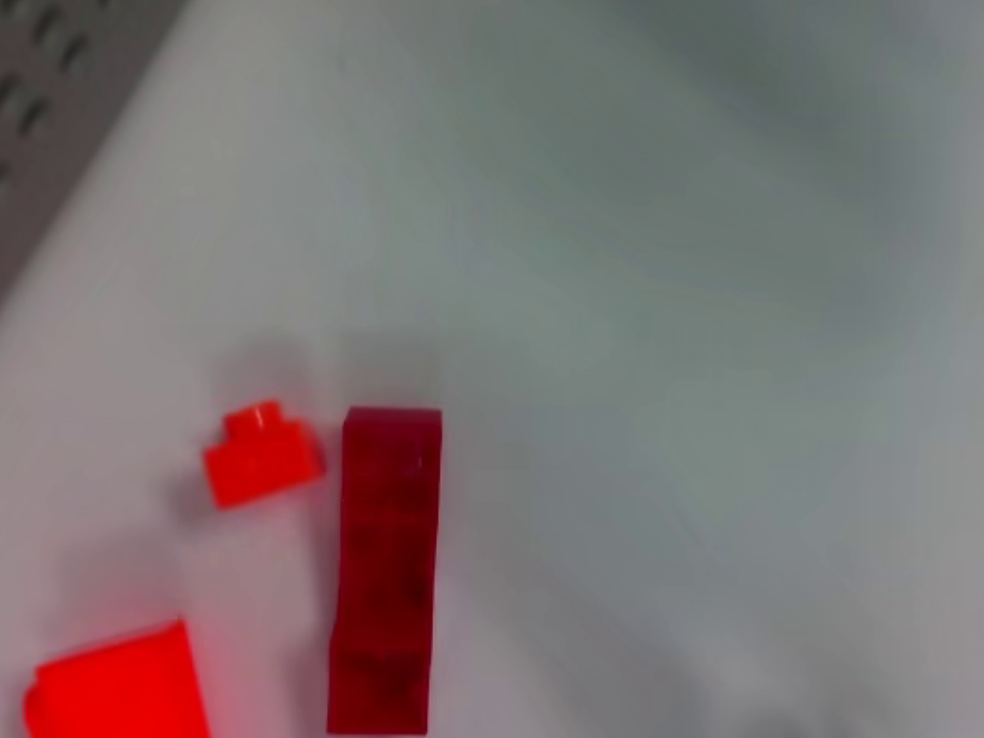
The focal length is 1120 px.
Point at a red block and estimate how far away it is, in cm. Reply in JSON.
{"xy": [267, 452], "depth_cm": 17.4}
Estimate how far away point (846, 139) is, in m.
0.196
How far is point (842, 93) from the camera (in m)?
0.196
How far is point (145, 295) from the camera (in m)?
0.186
